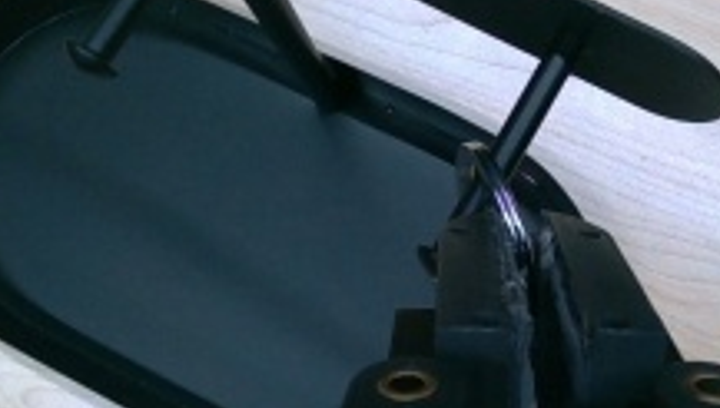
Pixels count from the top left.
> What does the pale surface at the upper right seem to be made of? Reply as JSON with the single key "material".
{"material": "wood"}
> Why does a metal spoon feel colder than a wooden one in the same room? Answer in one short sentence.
Metal conducts heat away from your hand faster than wood does.
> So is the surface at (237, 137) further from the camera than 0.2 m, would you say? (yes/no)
Yes.
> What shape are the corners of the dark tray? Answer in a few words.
Rounded
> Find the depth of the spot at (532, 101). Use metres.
0.107 m.
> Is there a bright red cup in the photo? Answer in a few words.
No, there isn't.
